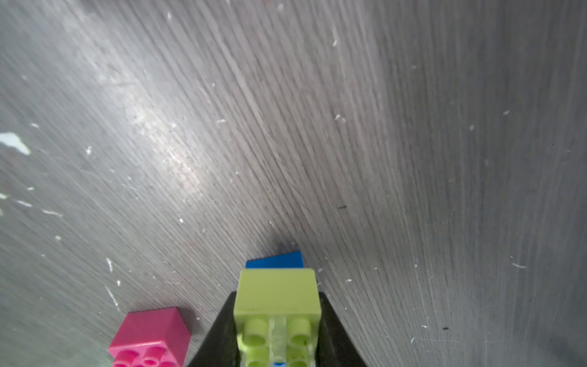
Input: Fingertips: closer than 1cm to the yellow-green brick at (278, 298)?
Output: nope
